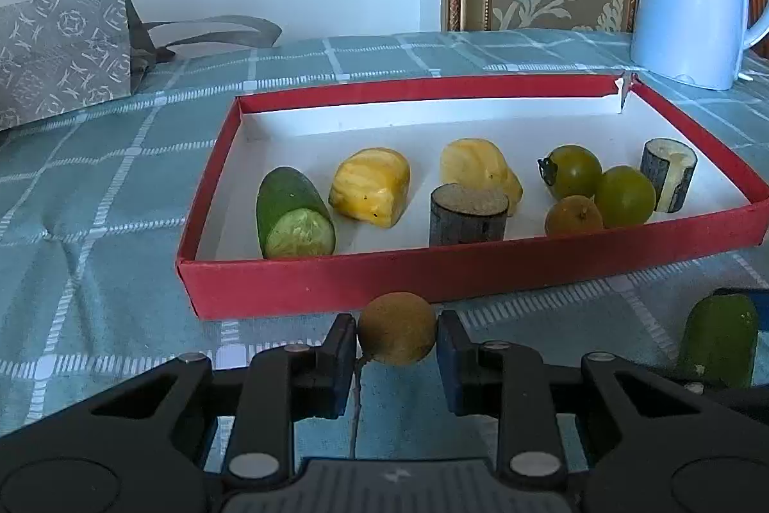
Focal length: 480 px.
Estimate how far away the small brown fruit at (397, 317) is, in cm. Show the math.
Real size ≈ 2.3 cm
Opposite edges: (397, 292), (397, 365)
Apparent size = 365 - 292 = 73 px
Distance = focal length · real size / apparent size = 480 · 2.3 / 73 = 15.1 cm
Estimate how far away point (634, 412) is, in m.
0.069
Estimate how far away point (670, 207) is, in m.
0.258
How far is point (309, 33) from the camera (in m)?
0.742
